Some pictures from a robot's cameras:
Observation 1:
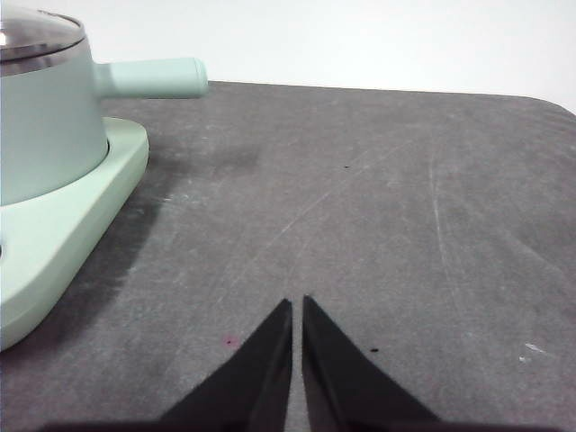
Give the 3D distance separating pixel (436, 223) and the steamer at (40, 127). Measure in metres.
0.318
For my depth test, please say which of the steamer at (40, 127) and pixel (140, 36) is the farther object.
pixel (140, 36)
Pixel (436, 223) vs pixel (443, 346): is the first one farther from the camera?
Yes.
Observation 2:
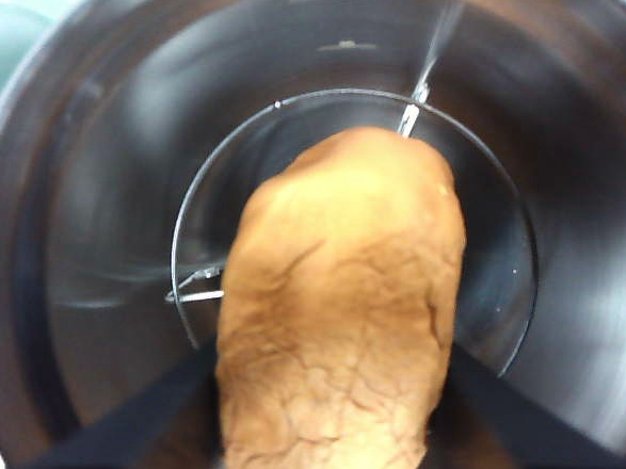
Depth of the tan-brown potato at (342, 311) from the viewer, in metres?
0.090
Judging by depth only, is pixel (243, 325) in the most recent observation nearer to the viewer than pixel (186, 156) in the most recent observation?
Yes.
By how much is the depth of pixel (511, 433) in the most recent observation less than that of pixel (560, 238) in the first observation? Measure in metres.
0.289
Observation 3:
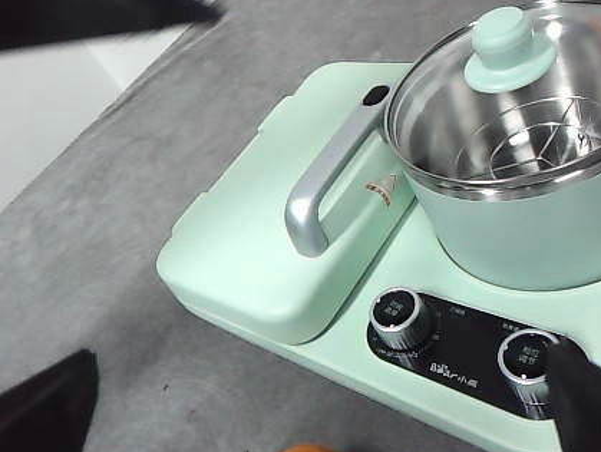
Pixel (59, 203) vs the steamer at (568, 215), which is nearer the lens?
steamer at (568, 215)
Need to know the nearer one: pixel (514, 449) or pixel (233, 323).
pixel (514, 449)
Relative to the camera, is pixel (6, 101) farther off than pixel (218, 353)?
Yes.
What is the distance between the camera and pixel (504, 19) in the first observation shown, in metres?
0.629
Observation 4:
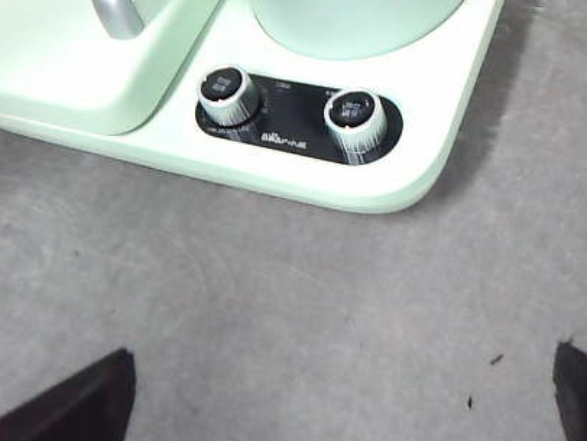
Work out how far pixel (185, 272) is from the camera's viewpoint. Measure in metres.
0.430
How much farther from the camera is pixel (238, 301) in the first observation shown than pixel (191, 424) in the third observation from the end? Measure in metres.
0.189
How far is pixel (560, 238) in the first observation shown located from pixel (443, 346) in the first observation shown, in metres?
0.188
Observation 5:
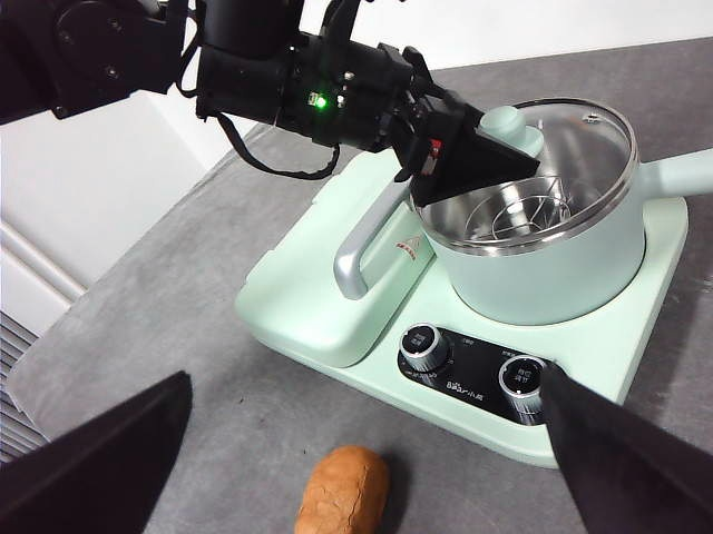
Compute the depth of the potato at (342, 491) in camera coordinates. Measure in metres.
0.363
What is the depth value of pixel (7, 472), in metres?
0.078
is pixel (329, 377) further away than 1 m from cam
No.
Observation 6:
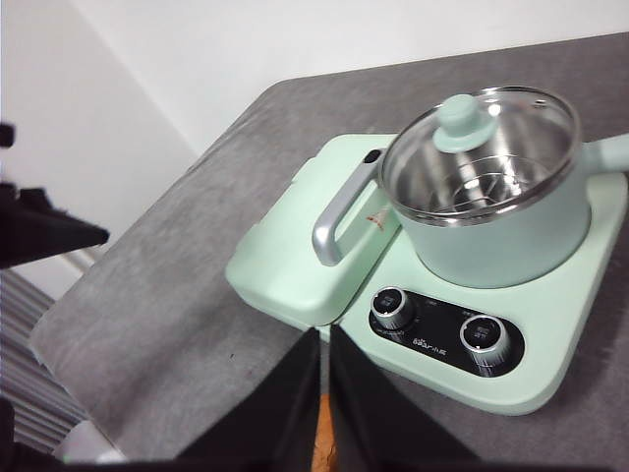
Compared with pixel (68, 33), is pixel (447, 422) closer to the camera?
Yes.
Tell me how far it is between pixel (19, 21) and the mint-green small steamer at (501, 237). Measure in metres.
1.480
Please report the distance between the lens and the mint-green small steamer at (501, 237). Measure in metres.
0.328
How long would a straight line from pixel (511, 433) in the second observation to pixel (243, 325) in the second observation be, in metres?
0.050
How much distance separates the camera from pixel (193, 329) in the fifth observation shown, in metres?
0.660
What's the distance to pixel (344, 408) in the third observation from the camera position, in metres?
0.449
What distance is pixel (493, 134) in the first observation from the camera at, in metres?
0.562
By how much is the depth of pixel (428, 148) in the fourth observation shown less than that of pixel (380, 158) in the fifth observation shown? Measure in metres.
0.213
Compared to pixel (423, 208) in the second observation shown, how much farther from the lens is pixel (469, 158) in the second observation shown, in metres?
0.048
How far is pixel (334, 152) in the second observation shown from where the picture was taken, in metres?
0.095
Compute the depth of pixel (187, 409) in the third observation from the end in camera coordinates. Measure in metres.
0.385
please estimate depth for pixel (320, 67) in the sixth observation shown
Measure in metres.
1.012
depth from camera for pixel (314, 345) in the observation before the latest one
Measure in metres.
0.425
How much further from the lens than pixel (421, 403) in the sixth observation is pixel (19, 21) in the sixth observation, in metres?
0.852
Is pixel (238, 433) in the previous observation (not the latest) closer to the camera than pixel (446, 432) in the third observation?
No.
